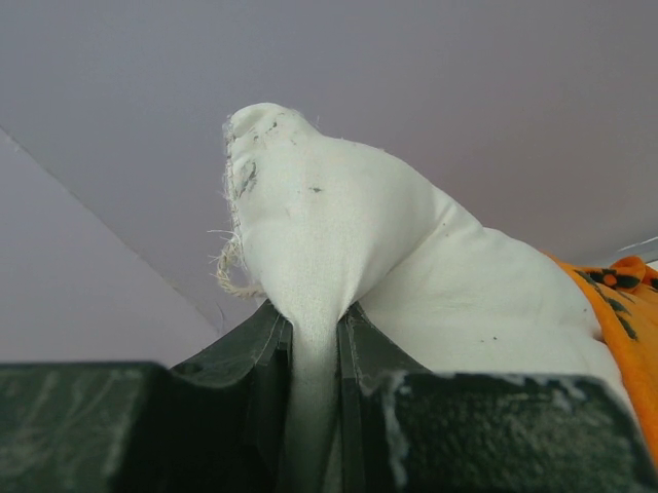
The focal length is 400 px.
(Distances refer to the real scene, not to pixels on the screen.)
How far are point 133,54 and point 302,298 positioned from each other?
35.6 centimetres

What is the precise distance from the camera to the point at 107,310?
0.41 metres

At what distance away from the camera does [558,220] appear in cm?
56.4

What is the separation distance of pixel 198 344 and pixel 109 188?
0.24 metres

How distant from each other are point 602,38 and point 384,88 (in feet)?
0.75

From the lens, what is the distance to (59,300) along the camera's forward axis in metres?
0.36

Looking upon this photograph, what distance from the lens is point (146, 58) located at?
360 millimetres

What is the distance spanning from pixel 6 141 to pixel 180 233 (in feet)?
0.62

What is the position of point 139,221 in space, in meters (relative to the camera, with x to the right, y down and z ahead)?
(-0.228, -0.034, 0.471)

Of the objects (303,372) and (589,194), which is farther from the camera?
(589,194)

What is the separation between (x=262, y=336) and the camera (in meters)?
0.09

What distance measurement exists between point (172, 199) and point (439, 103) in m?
0.32

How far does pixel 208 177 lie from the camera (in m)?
0.45

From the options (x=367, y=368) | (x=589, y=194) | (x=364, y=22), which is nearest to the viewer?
(x=367, y=368)

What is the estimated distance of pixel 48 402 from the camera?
0.107 feet

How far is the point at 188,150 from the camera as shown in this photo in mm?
423

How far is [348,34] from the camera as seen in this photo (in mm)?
369

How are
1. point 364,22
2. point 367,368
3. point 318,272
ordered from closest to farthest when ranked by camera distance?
point 367,368, point 318,272, point 364,22

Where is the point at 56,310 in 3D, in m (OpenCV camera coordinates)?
(-0.247, 0.054, 0.354)

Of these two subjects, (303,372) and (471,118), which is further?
(471,118)

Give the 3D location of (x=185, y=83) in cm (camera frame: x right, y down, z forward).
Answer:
(-14.0, -15.8, 37.9)

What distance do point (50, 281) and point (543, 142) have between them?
0.54 m

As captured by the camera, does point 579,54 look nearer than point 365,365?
No
